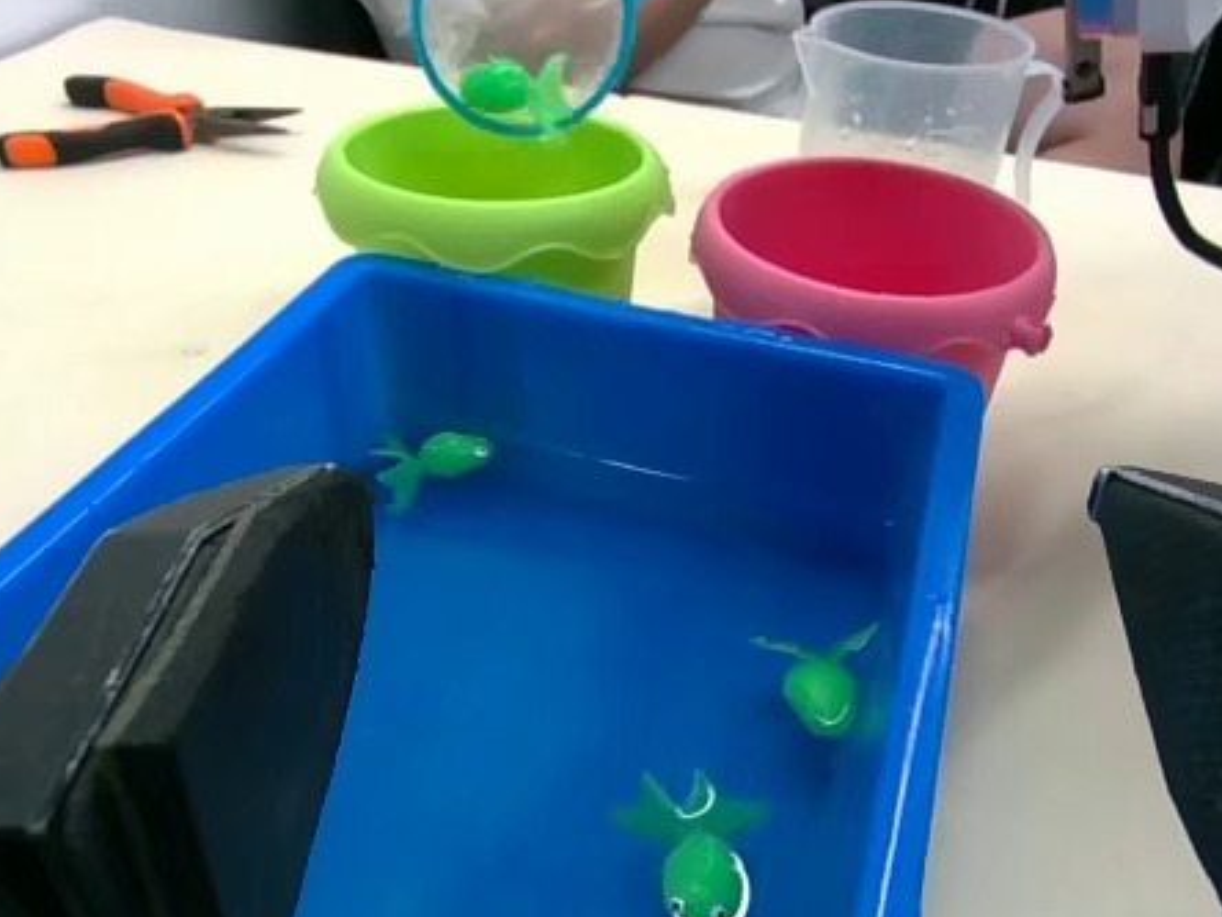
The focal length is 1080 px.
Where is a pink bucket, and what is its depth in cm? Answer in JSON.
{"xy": [871, 251], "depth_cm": 36.2}
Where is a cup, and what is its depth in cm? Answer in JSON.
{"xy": [915, 81], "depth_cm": 37.4}
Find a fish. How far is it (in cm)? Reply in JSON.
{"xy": [705, 885], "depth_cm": 21.3}
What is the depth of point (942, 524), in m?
0.235
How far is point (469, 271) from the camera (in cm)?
31.3
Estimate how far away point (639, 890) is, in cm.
22.5
